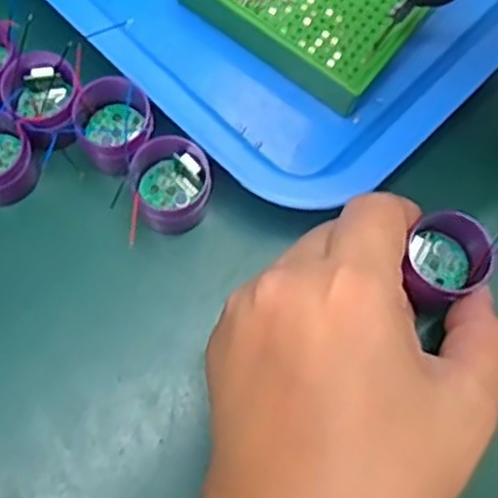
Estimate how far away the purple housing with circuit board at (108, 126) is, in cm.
29.7
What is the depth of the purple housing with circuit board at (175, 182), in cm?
29.1
